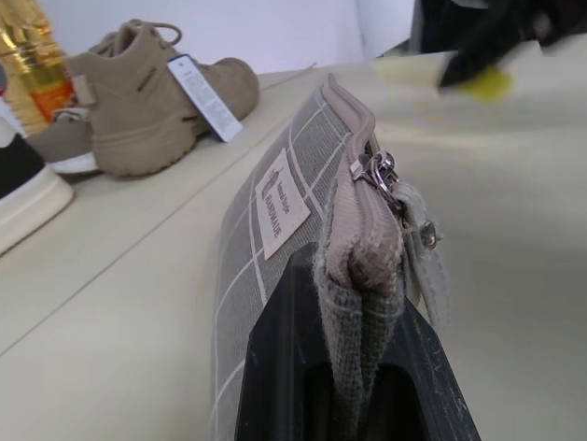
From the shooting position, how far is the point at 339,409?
0.060m

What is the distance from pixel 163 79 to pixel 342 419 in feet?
1.262

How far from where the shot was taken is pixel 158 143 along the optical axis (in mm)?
369

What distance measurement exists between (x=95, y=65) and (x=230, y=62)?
20.9 centimetres

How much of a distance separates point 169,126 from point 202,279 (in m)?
0.218

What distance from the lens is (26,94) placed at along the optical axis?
444 millimetres

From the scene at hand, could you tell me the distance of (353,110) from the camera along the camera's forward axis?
0.433 ft

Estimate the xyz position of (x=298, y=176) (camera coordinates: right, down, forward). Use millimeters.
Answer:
(2, -17, 144)

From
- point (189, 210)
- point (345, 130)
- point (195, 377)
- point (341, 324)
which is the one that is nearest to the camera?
point (341, 324)

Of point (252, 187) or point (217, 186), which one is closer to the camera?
point (252, 187)

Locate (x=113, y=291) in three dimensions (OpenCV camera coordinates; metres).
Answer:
(-0.114, 0.045, 0.231)

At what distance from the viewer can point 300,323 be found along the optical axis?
64 millimetres

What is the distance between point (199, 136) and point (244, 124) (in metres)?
0.056

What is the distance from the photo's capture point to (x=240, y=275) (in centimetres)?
16.5

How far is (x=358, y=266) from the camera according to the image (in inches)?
2.24

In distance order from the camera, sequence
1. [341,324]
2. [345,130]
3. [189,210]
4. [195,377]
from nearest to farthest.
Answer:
1. [341,324]
2. [345,130]
3. [195,377]
4. [189,210]

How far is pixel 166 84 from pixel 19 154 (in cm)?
14.9

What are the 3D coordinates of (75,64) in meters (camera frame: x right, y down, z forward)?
(-0.198, -0.141, 0.333)

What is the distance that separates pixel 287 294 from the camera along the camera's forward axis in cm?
7.1

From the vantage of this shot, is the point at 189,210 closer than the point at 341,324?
No

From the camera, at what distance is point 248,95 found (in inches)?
18.69

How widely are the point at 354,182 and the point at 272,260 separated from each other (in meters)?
0.067

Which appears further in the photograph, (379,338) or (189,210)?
(189,210)
